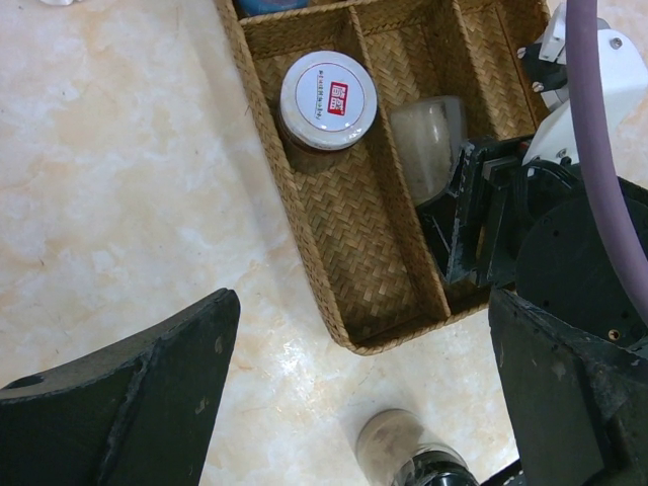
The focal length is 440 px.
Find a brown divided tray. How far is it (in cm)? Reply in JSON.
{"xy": [433, 48], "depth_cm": 39.3}
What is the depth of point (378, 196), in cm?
38.2
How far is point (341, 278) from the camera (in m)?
0.372
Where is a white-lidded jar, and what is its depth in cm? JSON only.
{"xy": [328, 98], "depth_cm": 27.6}
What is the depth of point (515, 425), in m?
0.123
